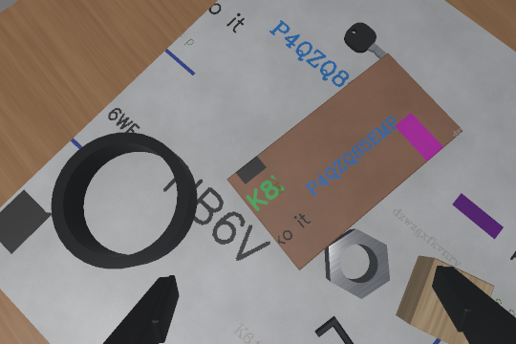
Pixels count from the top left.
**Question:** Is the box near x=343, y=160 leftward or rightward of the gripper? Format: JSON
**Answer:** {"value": "right"}

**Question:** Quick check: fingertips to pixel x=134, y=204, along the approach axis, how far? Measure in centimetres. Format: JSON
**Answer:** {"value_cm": 11.6}

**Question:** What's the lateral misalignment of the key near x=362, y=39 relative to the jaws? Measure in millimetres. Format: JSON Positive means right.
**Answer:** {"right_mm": 62}

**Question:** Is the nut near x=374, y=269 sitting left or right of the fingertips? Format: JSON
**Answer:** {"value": "right"}

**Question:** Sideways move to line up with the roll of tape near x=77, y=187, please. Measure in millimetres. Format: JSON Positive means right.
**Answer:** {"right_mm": -150}

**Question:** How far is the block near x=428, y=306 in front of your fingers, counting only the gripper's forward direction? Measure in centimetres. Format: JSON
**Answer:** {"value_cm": 5.2}

